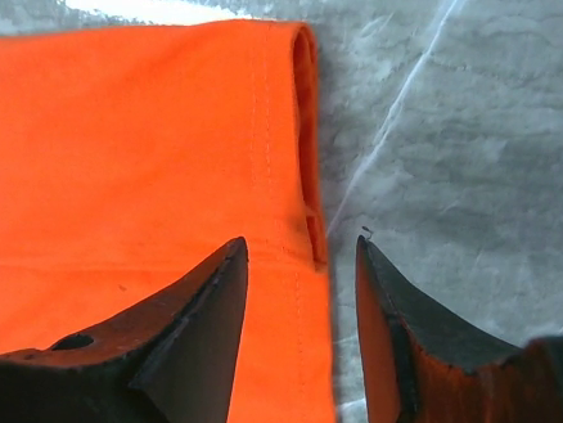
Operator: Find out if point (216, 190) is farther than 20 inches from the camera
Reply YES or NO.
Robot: NO
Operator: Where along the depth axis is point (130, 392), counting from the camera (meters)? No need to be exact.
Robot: 0.06 meters
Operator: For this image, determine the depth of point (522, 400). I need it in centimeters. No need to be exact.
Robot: 4 centimeters
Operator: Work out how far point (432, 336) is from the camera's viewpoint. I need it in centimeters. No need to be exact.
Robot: 8 centimeters
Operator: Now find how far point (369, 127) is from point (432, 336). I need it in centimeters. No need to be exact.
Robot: 11 centimeters
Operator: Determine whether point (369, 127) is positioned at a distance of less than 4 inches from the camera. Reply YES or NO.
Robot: NO
